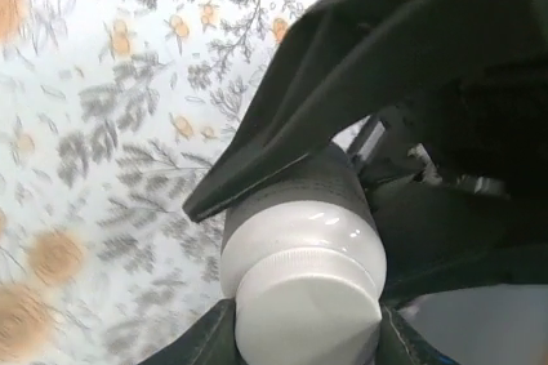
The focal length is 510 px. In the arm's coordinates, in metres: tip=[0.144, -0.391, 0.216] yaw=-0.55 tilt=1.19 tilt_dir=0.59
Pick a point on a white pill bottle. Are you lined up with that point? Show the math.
White pill bottle: pixel (302, 250)
Spot straight below the gripper: (62, 314)
Error right in the picture ≈ -0.017 m, ignoring height (the point only appears right of the landing spot because of the viewpoint)
Error up in the picture ≈ 0.016 m
Picture right, in the arm's axes = (cos(yaw), sin(yaw)) = (cos(-0.55), sin(-0.55)) = (0.853, -0.523)
Picture up, in the arm's axes = (-sin(yaw), cos(yaw)) = (0.523, 0.853)
Move = error right * picture right + error up * picture up = -0.017 * (0.853, -0.523) + 0.016 * (0.523, 0.853) = (-0.006, 0.023) m
New position = tip + move = (0.144, -0.391) + (-0.006, 0.023) = (0.138, -0.368) m
Distance to move = sqrt((-0.006)^2 + 0.023^2) = 0.024 m
Lined up (within 0.02 m)? 0.024 >= 0.02, so no
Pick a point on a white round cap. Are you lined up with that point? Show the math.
White round cap: pixel (307, 324)
Spot straight below the gripper: (62, 314)
Error right in the picture ≈ -0.014 m, ignoring height (the point only appears right of the landing spot because of the viewpoint)
Error up in the picture ≈ -0.003 m
Picture right, in the arm's axes = (cos(yaw), sin(yaw)) = (cos(-0.55), sin(-0.55)) = (0.853, -0.523)
Picture up, in the arm's axes = (-sin(yaw), cos(yaw)) = (0.523, 0.853)
Move = error right * picture right + error up * picture up = -0.014 * (0.853, -0.523) + (-0.003) * (0.523, 0.853) = (-0.014, 0.005) m
New position = tip + move = (0.144, -0.391) + (-0.014, 0.005) = (0.130, -0.386) m
Distance to move = sqrt((-0.014)^2 + 0.005^2) = 0.015 m
Lined up (within 0.02 m)? 0.015 < 0.02, so yes
